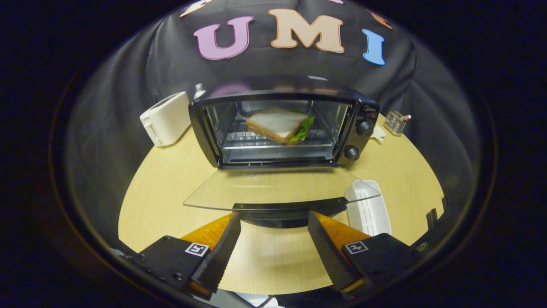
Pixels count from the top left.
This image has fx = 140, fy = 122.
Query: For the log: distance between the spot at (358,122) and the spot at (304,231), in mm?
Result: 236 millimeters
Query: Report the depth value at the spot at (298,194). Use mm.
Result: 268 millimeters
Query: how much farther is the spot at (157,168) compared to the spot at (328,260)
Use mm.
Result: 248 millimeters
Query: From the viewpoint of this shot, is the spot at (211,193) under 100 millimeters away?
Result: no
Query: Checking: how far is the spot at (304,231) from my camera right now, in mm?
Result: 205 millimeters
